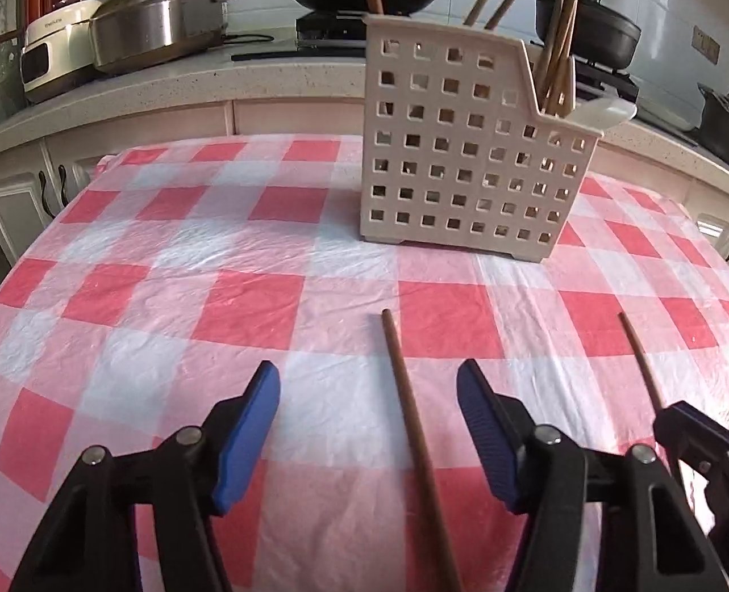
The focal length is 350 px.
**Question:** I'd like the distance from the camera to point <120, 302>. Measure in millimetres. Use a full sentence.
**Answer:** Point <120, 302> is at a depth of 185 millimetres.

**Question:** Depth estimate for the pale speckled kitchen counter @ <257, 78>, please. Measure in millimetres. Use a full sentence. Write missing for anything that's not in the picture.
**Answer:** Along the camera's viewing axis, the pale speckled kitchen counter @ <257, 78> is 320 millimetres out.

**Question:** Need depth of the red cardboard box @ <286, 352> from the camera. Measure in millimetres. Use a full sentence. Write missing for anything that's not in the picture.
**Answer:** missing

